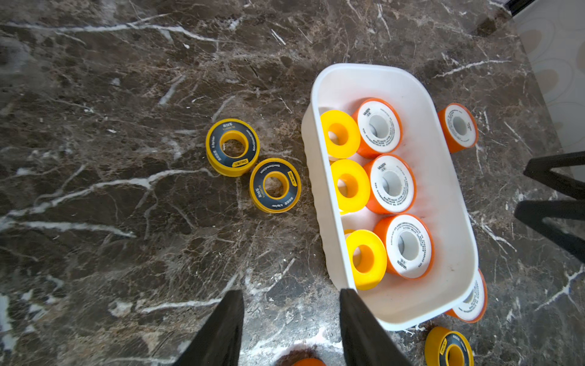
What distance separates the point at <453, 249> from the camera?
~23.5 centimeters

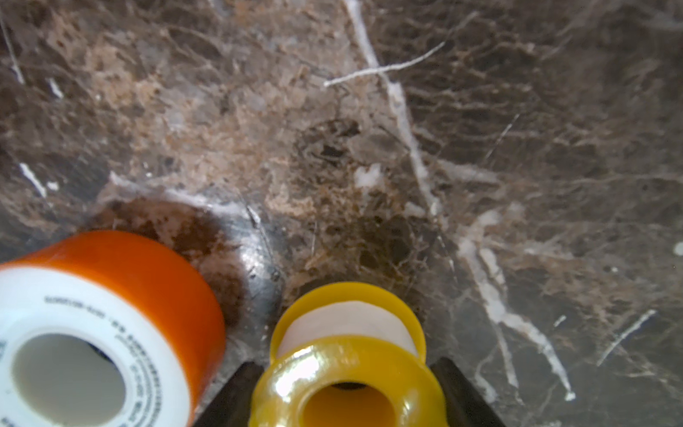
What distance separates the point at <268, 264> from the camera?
~9.9 centimeters

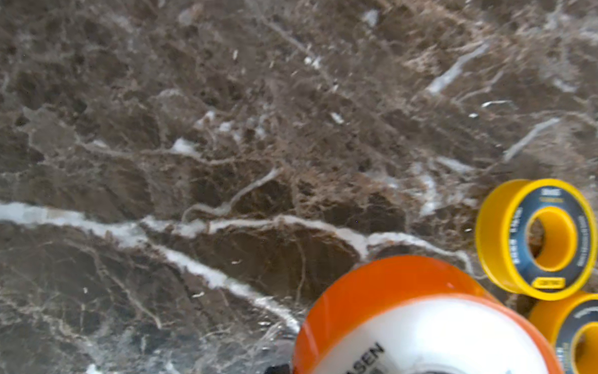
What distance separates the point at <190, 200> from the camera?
~15.3 centimeters

